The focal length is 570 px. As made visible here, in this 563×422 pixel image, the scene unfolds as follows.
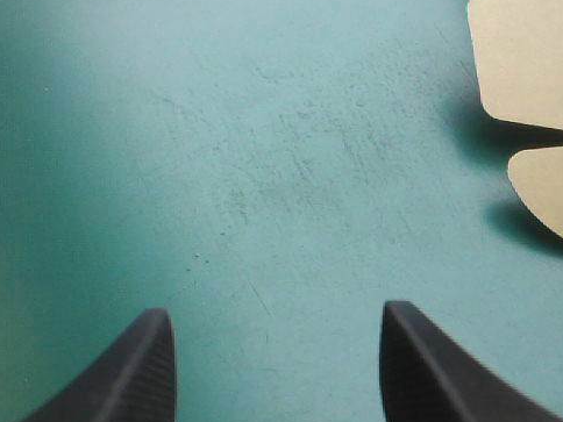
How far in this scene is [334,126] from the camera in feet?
1.811

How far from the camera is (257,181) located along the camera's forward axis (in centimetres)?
52.4

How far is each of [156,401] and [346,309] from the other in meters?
0.363

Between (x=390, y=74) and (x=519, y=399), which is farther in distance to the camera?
(x=390, y=74)

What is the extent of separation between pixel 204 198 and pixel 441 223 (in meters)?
0.209

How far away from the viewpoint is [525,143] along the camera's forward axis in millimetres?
528

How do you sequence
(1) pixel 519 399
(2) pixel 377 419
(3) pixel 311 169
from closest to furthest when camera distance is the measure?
1. (1) pixel 519 399
2. (2) pixel 377 419
3. (3) pixel 311 169

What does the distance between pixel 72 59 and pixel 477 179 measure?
437 millimetres

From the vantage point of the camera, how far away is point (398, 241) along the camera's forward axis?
0.485 metres

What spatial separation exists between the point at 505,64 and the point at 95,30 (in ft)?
1.422

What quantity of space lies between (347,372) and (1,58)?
1.638 feet

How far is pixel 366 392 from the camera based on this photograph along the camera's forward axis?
0.424 m

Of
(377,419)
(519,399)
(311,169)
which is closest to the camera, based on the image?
(519,399)

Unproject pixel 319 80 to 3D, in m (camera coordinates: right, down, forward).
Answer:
(0.038, -0.133, 0.582)

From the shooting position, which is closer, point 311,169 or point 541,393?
point 541,393

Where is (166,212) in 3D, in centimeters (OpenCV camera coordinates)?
(-10.3, 0.1, 51.5)

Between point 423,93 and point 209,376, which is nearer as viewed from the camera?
point 209,376

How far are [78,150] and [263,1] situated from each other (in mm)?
266

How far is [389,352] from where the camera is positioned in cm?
11.1

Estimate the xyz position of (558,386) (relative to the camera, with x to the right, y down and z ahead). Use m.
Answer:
(0.197, 0.125, 0.420)

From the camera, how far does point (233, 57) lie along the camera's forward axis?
1.990ft

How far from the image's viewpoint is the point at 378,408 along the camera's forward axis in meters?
0.418

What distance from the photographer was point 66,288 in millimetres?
484
